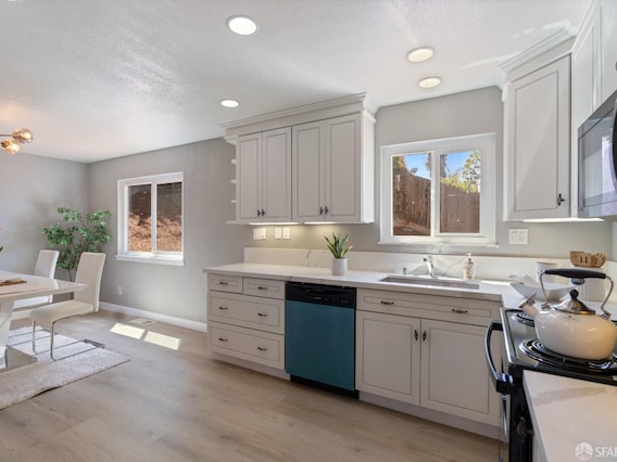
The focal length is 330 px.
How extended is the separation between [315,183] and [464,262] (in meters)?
1.37

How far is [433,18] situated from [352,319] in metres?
1.91

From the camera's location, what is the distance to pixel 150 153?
461 cm

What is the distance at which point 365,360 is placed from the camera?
2.38 metres

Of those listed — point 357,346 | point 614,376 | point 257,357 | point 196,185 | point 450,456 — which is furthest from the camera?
point 196,185

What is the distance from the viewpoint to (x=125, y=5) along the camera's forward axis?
5.30 ft

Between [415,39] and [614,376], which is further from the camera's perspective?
[415,39]

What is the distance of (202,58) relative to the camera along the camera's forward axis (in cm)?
211

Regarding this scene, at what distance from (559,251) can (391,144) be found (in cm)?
149

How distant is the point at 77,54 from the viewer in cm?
206

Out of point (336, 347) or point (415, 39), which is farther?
point (336, 347)

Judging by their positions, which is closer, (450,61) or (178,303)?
(450,61)

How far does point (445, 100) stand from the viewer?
2732 millimetres

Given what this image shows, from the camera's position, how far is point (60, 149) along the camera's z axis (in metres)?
4.41

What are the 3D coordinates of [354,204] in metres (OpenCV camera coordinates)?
(0.38, -0.22, 2.78)

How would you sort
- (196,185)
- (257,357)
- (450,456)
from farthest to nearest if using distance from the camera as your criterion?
1. (196,185)
2. (257,357)
3. (450,456)

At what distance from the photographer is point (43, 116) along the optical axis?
125 inches

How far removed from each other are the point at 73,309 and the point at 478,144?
13.0 feet

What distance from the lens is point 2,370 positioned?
2.76 meters

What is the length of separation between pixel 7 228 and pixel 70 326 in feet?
5.51

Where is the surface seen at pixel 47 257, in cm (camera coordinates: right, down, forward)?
(-301, 31, 374)

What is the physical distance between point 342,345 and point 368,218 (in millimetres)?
1085

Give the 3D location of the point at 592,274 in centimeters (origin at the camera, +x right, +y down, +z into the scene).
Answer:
(101, 16, 120)
